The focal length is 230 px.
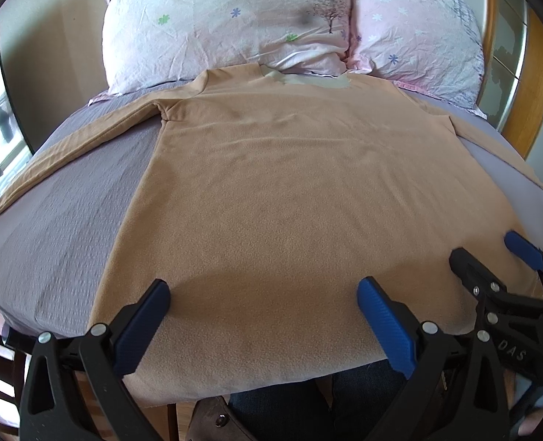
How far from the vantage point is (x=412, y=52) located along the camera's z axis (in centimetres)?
33.0

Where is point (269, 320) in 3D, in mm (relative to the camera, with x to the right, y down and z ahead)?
(-1, 50, 105)

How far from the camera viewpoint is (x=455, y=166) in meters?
0.201

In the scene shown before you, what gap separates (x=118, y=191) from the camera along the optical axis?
6.57 inches

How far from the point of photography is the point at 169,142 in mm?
205

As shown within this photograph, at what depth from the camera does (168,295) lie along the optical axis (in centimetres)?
10.7

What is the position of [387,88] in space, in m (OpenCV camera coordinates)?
(0.232, -0.259, 0.350)

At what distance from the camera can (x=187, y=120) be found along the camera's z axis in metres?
0.237

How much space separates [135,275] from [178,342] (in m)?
0.049

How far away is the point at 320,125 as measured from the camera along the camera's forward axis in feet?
0.755

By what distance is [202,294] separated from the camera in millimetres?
113

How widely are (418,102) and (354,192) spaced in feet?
1.269

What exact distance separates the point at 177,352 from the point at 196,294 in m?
0.034

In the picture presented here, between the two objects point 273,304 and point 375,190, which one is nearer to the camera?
point 273,304

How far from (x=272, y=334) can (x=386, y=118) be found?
298mm

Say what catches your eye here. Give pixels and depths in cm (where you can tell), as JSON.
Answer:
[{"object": "neckband", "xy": [313, 83], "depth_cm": 34.3}, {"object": "tan long-sleeved shirt", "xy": [284, 200], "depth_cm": 15.7}, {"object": "grey-lilac bedsheet", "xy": [56, 237]}]

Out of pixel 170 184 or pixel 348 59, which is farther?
pixel 348 59

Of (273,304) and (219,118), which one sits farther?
(219,118)
